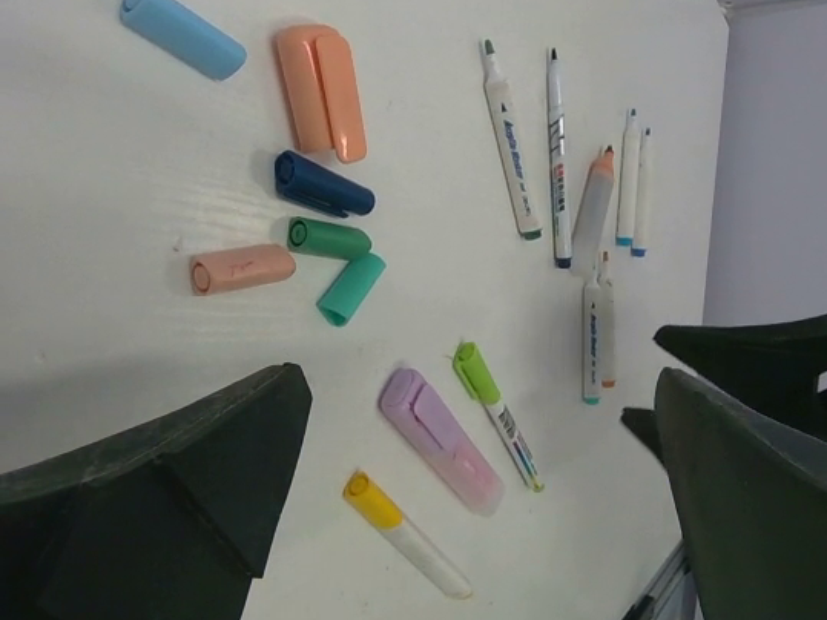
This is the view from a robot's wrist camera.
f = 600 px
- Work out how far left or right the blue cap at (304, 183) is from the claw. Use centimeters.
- 6.1 cm left
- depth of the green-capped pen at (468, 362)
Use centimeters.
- 30.3 cm
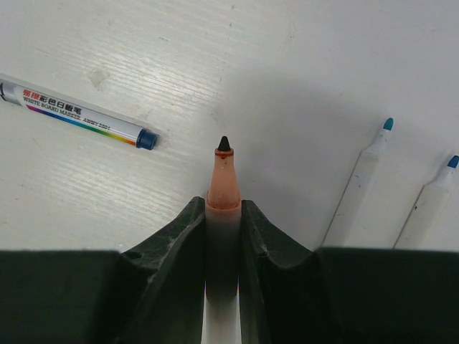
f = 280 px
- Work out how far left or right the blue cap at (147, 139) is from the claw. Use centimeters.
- 3.8 cm left
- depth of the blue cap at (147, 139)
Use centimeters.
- 14.3 cm
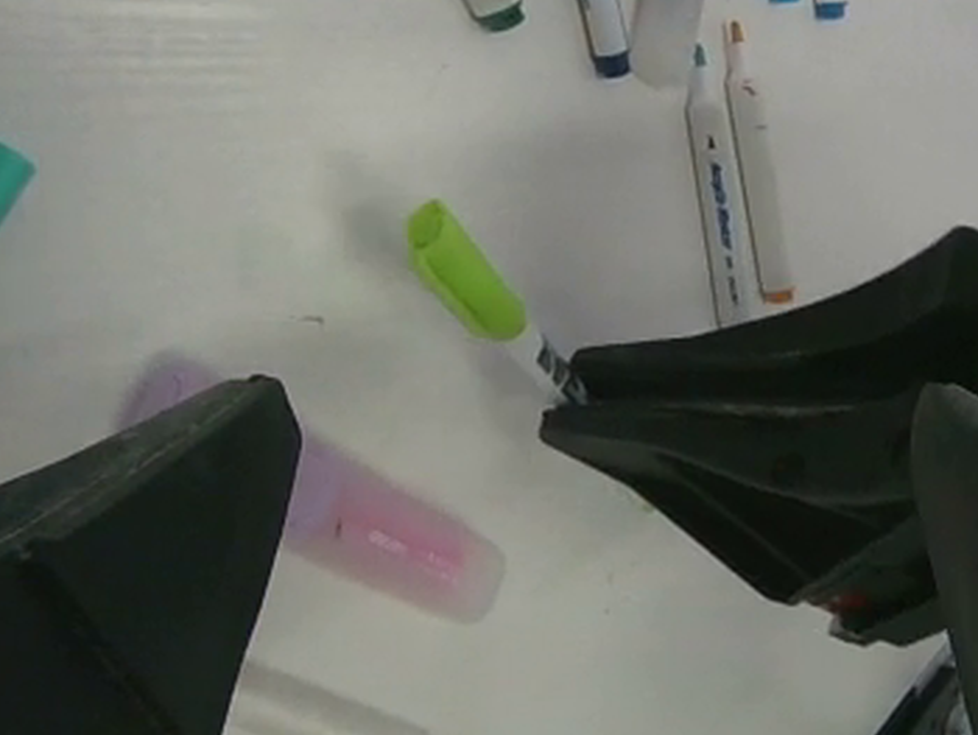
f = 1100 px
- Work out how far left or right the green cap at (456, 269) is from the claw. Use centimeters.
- 3.5 cm left
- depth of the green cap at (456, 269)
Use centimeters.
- 24.1 cm
